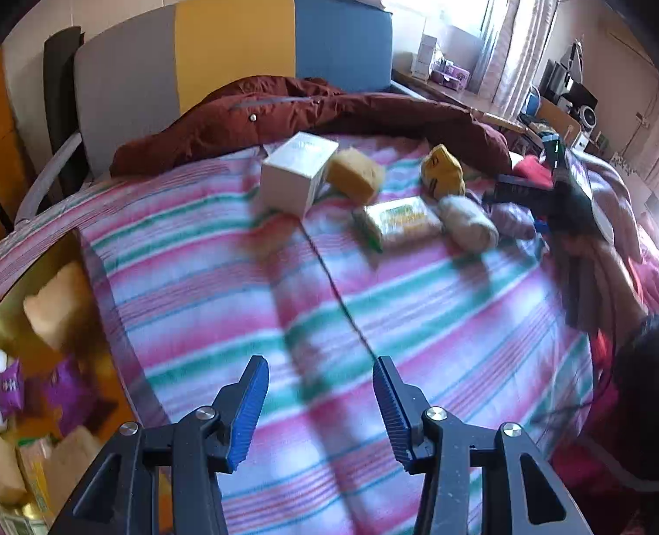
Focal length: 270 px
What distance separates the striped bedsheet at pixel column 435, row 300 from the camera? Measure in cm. 23.6
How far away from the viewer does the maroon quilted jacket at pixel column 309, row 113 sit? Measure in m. 0.371
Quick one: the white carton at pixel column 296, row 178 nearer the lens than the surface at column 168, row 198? Yep
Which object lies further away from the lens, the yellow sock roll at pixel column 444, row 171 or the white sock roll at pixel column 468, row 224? yellow sock roll
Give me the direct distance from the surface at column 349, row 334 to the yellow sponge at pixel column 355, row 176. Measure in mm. 170
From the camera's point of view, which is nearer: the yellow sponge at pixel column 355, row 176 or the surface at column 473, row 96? yellow sponge at pixel column 355, row 176
